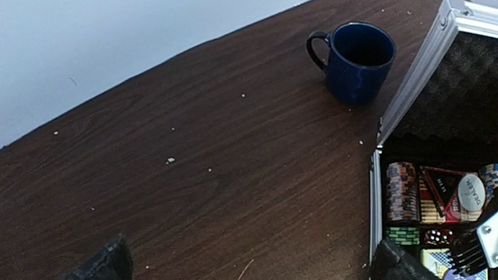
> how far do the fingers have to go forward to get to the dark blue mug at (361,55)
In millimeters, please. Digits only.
350
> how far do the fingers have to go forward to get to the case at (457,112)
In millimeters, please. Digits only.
178
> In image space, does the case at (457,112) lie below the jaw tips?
no
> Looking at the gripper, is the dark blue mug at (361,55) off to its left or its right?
right
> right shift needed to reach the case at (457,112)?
yes
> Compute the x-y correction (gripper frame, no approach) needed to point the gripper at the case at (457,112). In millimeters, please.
right by 217 / down by 31
